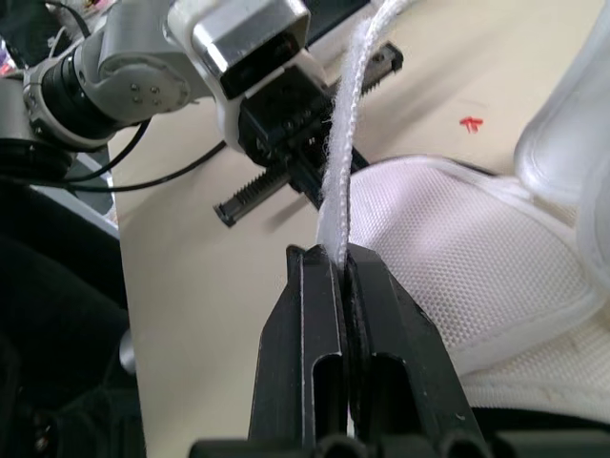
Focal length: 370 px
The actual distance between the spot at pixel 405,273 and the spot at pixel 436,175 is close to 51 mm.
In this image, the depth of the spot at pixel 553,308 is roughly 92 mm.
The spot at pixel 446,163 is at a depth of 148 mm.
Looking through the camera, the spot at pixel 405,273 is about 107 mm away.
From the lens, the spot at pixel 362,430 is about 65 mm away.
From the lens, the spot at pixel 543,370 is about 90 mm away.
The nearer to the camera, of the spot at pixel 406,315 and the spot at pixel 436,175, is the spot at pixel 406,315.
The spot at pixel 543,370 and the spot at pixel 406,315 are 50 mm apart.
